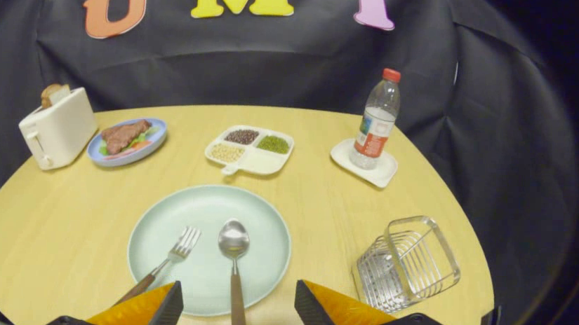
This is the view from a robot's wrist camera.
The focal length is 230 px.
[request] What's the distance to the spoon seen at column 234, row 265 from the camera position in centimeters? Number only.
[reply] 22.5
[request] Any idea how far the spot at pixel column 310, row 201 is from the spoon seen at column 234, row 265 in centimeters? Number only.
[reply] 16.9
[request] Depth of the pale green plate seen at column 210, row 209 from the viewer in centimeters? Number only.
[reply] 29.9
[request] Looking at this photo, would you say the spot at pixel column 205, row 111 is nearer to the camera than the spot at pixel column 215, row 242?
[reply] nope
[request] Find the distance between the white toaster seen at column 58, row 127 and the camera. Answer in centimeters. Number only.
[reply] 27.6
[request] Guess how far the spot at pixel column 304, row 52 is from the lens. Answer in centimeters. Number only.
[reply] 70.6
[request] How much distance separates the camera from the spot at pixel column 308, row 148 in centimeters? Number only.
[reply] 49.3
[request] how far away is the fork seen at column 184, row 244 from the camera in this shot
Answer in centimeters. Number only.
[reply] 24.2
